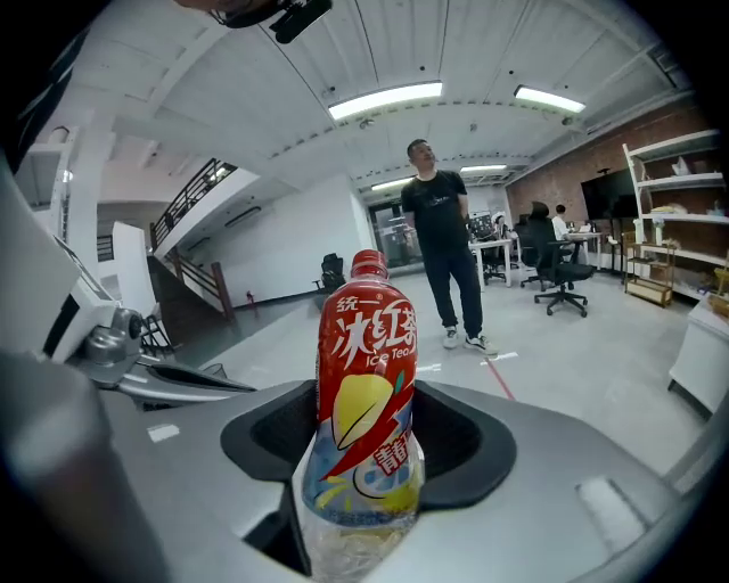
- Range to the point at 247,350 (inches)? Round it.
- 68 in.
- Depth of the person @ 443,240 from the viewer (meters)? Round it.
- 1.11 m.
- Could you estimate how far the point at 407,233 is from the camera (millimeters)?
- 4956 mm.
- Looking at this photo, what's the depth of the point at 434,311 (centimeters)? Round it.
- 207 cm.
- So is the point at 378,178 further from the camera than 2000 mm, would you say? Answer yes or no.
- Yes.
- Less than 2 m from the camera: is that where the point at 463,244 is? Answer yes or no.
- Yes.
